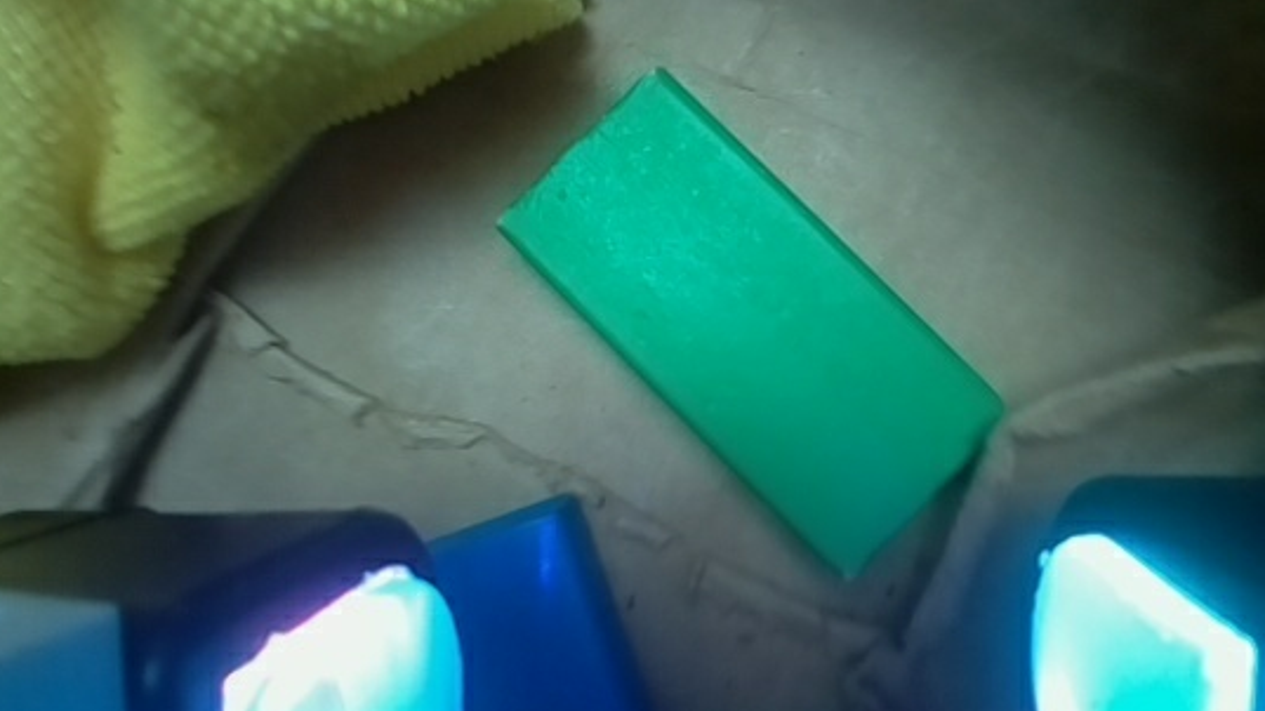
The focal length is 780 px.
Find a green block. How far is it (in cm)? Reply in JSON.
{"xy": [745, 311], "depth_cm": 9.2}
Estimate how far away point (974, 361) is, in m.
0.105
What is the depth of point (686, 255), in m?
0.092
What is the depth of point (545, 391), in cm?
10.7
